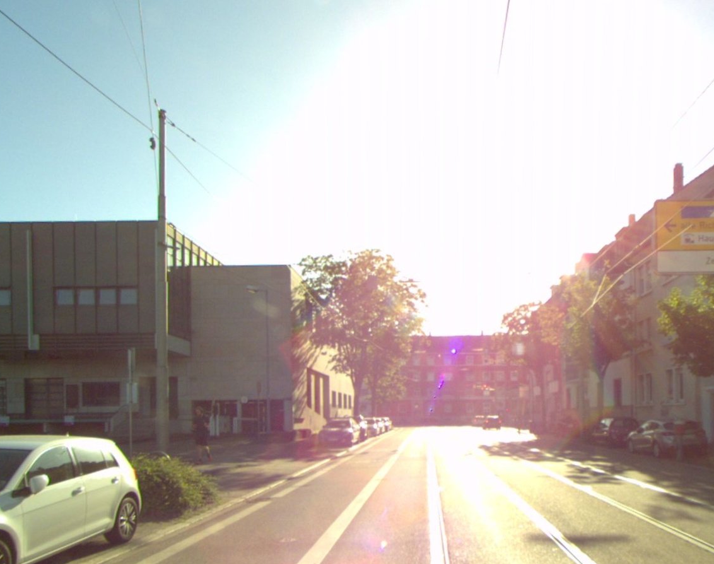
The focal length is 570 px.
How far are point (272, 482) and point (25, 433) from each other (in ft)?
109

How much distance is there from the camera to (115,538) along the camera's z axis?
7472mm

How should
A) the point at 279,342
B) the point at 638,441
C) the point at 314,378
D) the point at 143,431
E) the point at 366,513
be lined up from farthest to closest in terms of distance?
the point at 314,378, the point at 279,342, the point at 143,431, the point at 638,441, the point at 366,513

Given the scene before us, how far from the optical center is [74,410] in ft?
134

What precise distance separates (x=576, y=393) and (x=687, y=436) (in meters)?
26.9

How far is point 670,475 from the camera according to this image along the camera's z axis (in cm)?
1382

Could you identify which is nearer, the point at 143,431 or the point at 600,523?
the point at 600,523

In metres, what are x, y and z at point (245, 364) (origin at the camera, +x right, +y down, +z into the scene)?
(-7.44, 5.79, 39.94)

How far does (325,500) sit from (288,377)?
28.4 metres

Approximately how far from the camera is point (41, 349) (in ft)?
124

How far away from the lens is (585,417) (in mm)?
35712

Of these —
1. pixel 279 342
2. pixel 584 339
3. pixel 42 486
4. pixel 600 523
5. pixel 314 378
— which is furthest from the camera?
pixel 314 378

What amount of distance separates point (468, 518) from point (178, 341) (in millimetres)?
32765

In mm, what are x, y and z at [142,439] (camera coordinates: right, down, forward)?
(-11901, 8906, 32711)

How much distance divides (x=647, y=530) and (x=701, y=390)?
20.3 m

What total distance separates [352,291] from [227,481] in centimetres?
2470

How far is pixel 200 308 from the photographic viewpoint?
41.2 m

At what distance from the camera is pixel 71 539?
253 inches

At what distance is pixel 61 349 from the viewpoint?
37.7 metres

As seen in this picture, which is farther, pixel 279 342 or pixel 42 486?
pixel 279 342

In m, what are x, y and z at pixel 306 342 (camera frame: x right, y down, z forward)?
(-3.59, 4.75, 44.24)

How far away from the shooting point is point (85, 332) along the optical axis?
37.6 metres

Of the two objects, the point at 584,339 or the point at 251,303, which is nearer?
the point at 584,339
